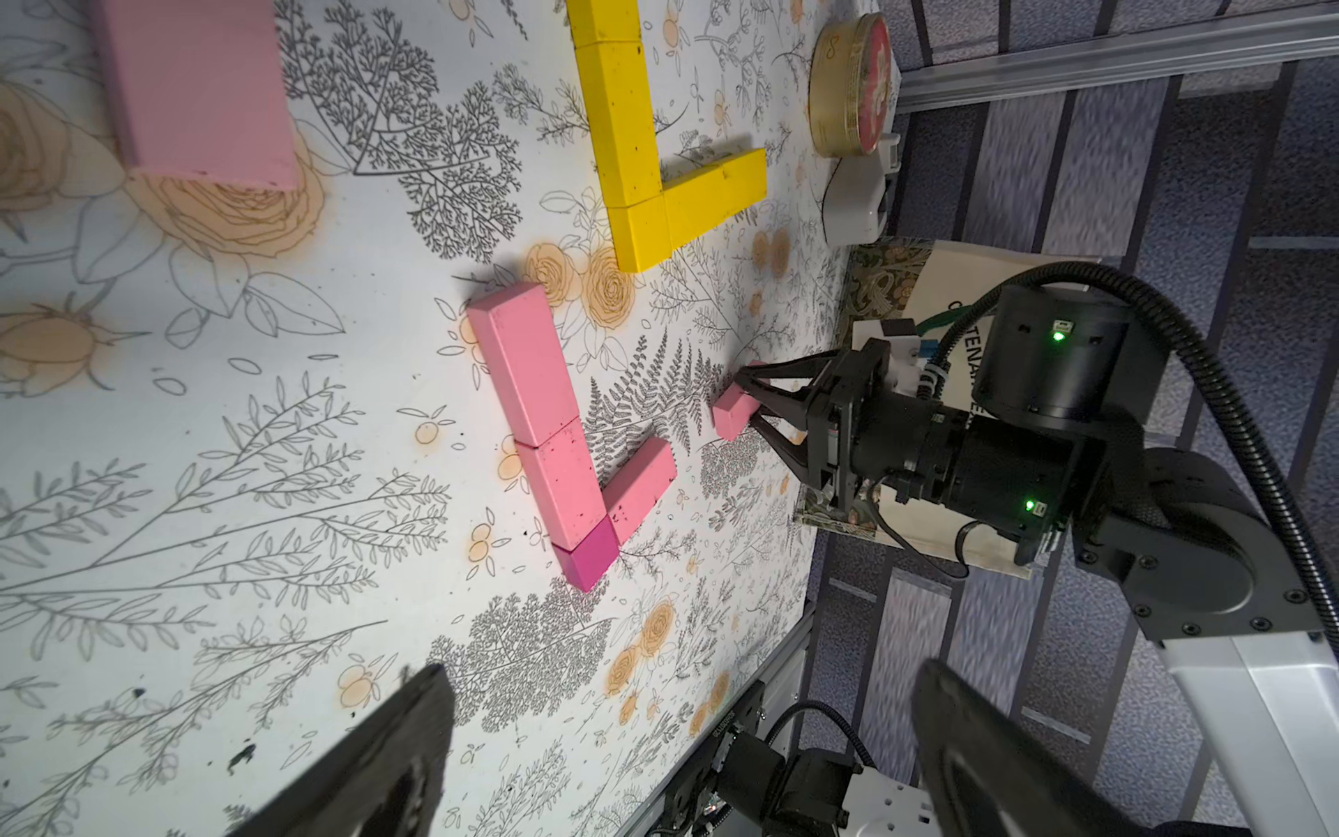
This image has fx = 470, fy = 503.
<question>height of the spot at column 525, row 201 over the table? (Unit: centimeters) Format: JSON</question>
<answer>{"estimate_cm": 0.0}</answer>
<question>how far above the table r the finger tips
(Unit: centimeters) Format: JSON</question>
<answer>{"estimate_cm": 13.2}</answer>
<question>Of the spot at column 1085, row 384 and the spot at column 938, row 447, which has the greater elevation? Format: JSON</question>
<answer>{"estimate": "spot at column 1085, row 384"}</answer>
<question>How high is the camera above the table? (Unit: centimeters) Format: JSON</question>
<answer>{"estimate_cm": 17.4}</answer>
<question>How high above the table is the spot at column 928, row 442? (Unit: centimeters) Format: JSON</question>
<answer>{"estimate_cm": 14.6}</answer>
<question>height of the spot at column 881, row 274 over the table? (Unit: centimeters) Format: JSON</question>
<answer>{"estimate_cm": 4.0}</answer>
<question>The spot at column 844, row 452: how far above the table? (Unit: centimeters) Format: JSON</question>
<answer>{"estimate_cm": 10.3}</answer>
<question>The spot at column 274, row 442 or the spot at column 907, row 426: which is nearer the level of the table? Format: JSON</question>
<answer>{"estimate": "spot at column 274, row 442"}</answer>
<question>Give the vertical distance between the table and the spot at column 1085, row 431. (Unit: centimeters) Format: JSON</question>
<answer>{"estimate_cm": 21.2}</answer>
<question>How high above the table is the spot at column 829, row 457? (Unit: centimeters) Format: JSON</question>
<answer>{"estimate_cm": 9.3}</answer>
